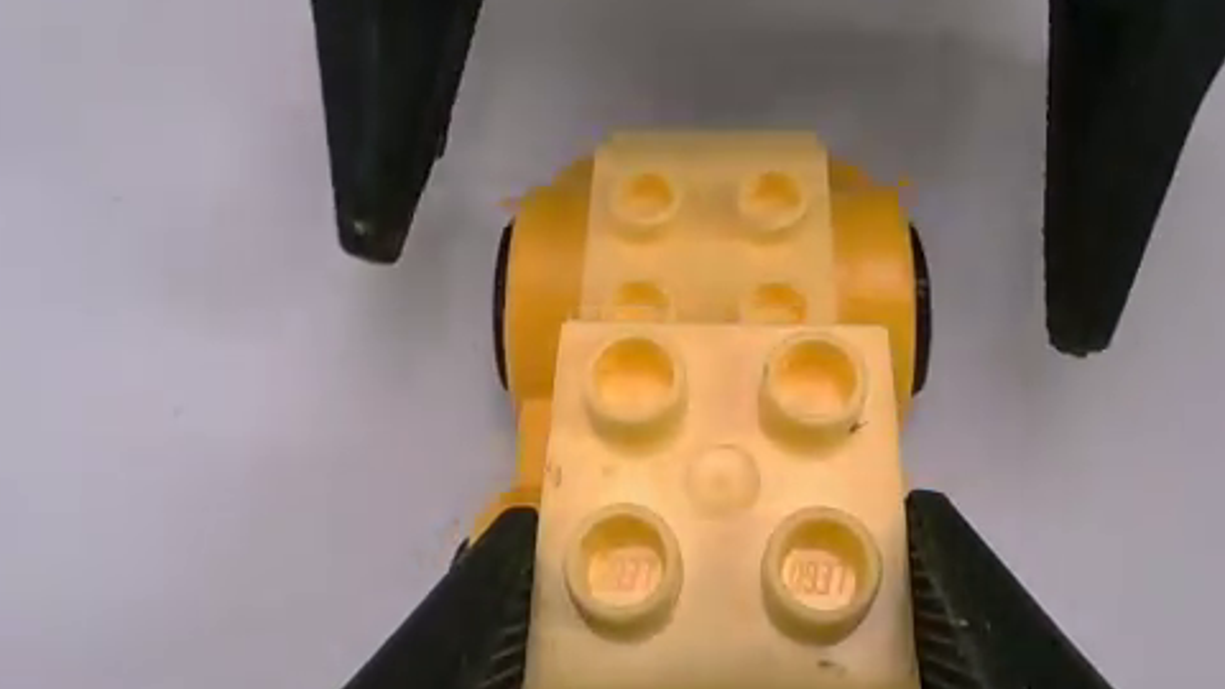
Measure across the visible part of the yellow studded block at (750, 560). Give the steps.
Physical span ≈ 3.1 cm
Edges: (537, 560), (904, 560)
Span in the image = 904 − 537 = 367 px
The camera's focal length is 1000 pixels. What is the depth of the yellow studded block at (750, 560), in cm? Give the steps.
Distance = focal length × physical span ÷ span in the image = 1000 × 3.1 ÷ 367 = 8.4 cm
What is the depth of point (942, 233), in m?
0.18
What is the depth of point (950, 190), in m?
0.18
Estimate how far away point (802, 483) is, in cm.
8.7
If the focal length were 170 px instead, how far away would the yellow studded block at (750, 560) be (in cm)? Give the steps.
Distance = focal length × physical span ÷ span in the image = 170 × 3.1 ÷ 367 = 1.4 cm
